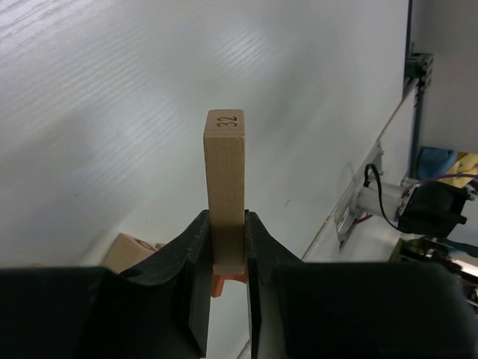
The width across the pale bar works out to 14 millimetres.
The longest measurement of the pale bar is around 74 millimetres.
